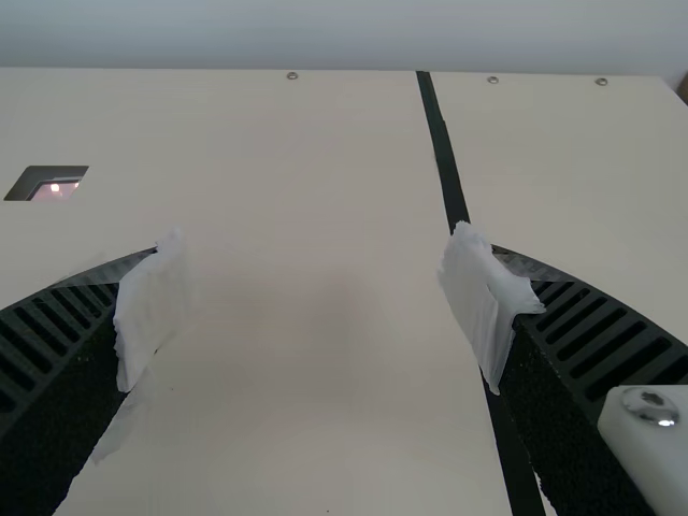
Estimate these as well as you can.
### Let me know the depth of the spot at pixel column 330, row 292.
A: 16.3 cm
B: 66.4 cm
C: 32.9 cm
C

### Using depth, how far is the spot at pixel column 315, row 372 from the spot at pixel column 255, row 172?
A: 39.6 cm
B: 11.9 cm
C: 21.7 cm
C

### Distance from camera: which is greater, the spot at pixel column 255, row 172 or the spot at pixel column 315, row 372?
A: the spot at pixel column 315, row 372
B: the spot at pixel column 255, row 172
B

### If you measured from the camera, how much farther would the spot at pixel column 137, row 157 be than the spot at pixel column 18, row 291?
A: 21.2 cm
B: 10.3 cm
C: 5.0 cm
B

### the depth at the spot at pixel column 628, row 41?
A: 56.8 cm
B: 34.2 cm
C: 20.7 cm
D: 12.5 cm
A

### What's the as-the-crow-flies distance from the spot at pixel column 517, row 30 to the spot at pixel column 628, row 41?
A: 25.2 cm
B: 15.6 cm
B

